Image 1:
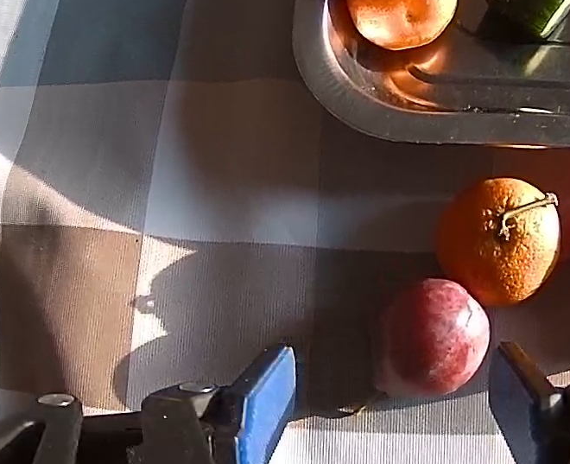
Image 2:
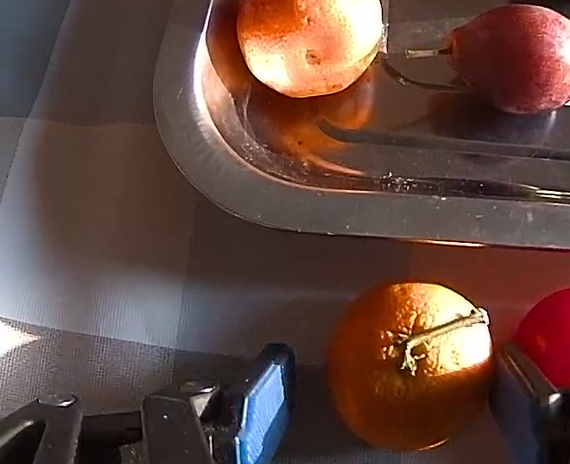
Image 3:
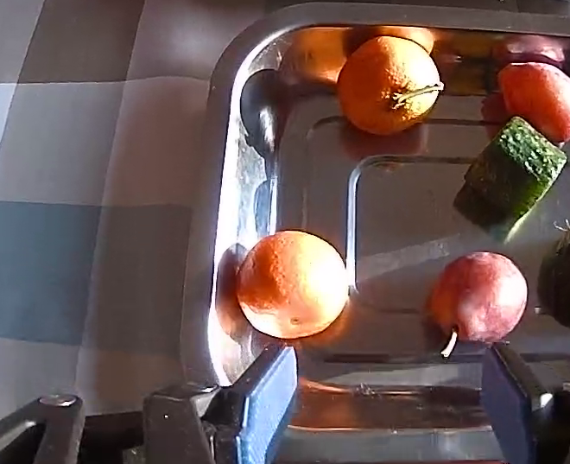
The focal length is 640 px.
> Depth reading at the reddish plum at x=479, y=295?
0.221 meters
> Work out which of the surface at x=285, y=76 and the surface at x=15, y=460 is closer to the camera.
The surface at x=15, y=460
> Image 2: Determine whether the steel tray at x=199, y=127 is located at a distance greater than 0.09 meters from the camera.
Yes
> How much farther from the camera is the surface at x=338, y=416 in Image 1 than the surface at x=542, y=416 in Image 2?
0.113 meters
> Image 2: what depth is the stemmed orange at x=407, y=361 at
0.139 meters
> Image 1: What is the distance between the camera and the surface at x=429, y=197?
0.228 meters
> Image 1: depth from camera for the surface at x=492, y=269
0.193 meters
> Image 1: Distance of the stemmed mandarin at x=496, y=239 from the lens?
0.191 meters
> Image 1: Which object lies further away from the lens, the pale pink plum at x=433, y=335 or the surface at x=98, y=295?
The surface at x=98, y=295
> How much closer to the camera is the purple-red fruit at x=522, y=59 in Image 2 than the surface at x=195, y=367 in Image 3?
0.061 meters
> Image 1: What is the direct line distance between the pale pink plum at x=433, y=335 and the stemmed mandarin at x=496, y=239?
0.036 meters
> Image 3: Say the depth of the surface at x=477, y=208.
0.266 meters
